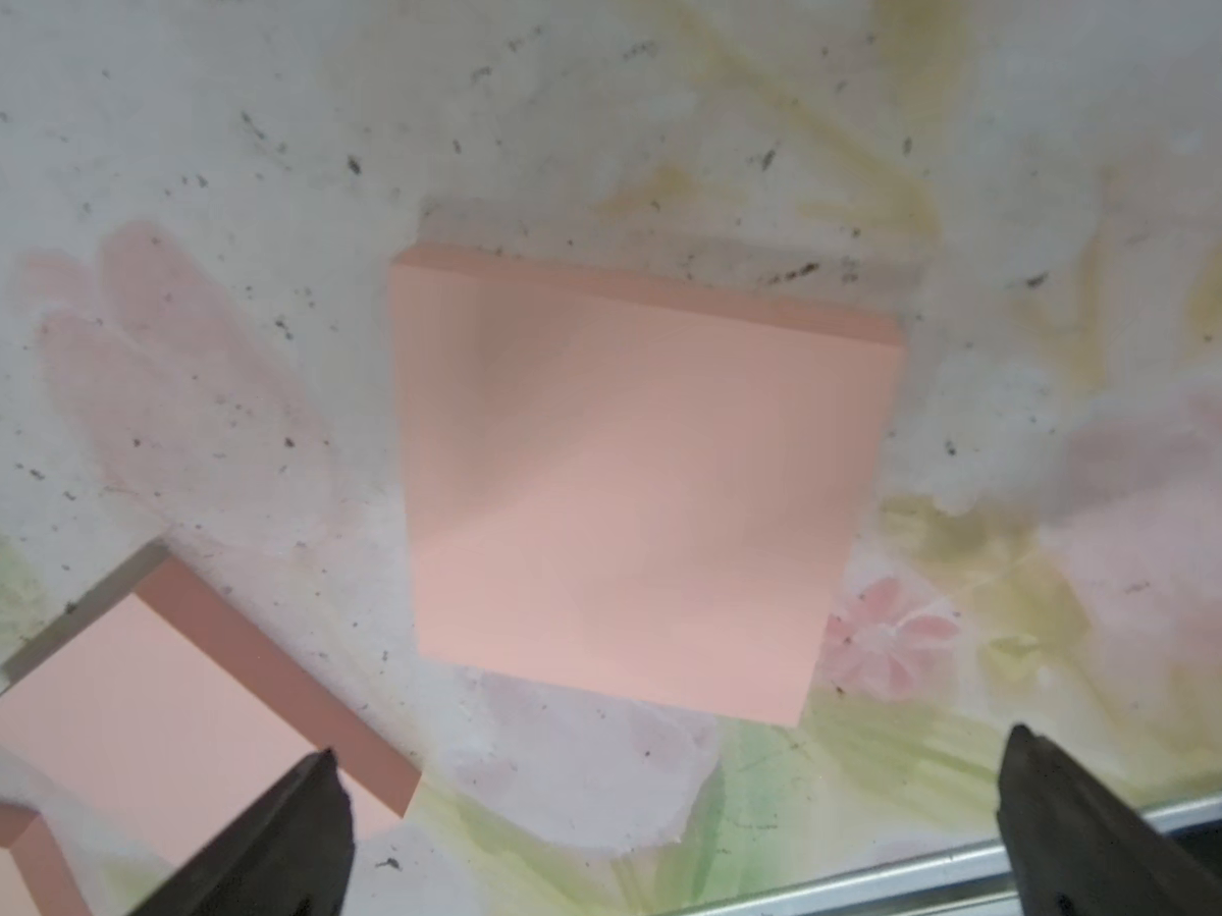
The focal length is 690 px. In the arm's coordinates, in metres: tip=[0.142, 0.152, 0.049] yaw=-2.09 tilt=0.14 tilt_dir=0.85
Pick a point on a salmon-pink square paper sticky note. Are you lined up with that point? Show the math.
Salmon-pink square paper sticky note: pixel (634, 484)
Spot straight below the gripper: (697, 619)
Error right in the picture ≈ -0.012 m
Error up in the picture ≈ 0.027 m
Picture right, in the arm's axes = (cos(yaw), sin(yaw)) = (cos(-2.09), sin(-2.09)) = (-0.496, -0.868)
Picture up, in the arm's axes = (-sin(yaw), cos(yaw)) = (0.868, -0.496)
Move = error right × picture right + error up × picture up = -0.012 × (-0.496, -0.868) + 0.027 × (0.868, -0.496) = (0.029, -0.003) m
Target = tip + move = (0.142, 0.152) + (0.029, -0.003) = (0.171, 0.149) m
Length of the move = √(0.029² + (-0.003)²) = 0.029 m
Lined up (within 0.02 m)? 0.029 ≥ 0.02, so no
